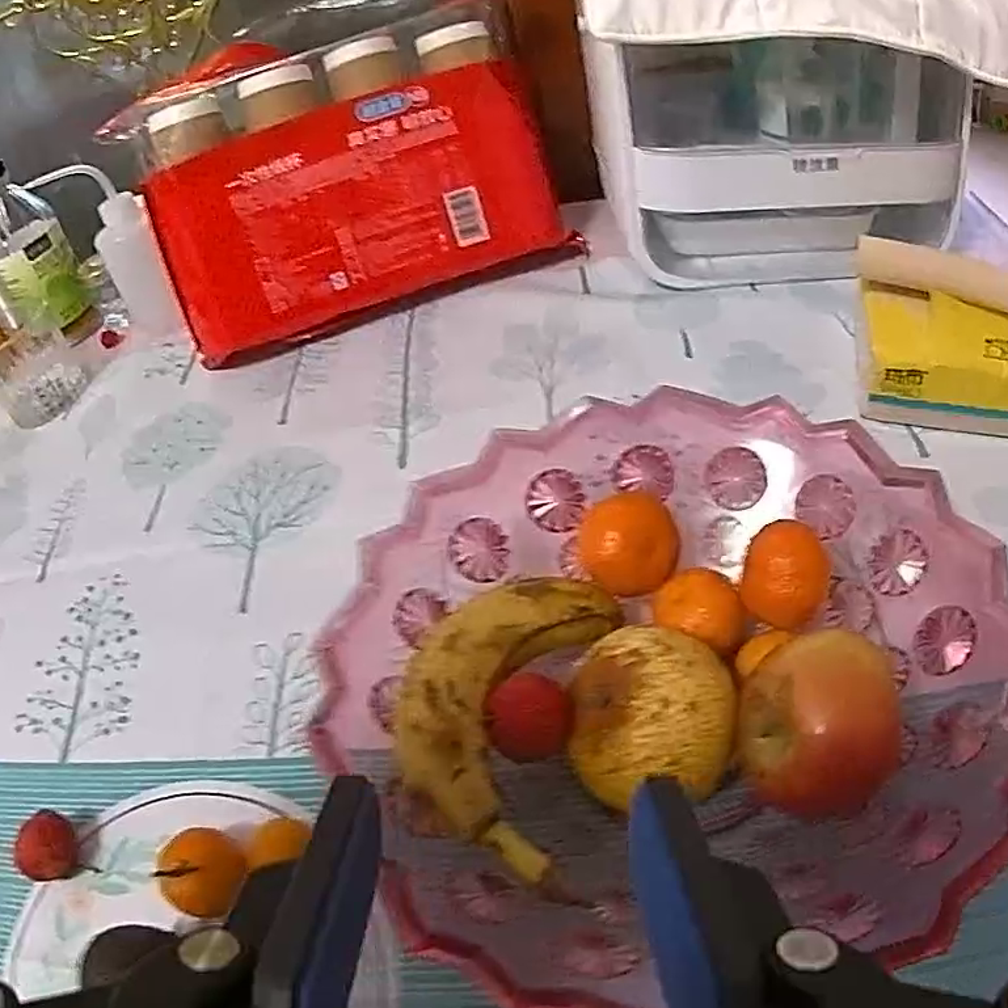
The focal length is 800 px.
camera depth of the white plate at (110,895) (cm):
32.5
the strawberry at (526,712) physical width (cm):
3.1
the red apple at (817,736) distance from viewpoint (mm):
247
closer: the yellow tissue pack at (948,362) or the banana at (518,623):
banana
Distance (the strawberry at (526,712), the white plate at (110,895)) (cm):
22.0
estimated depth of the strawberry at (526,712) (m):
0.288
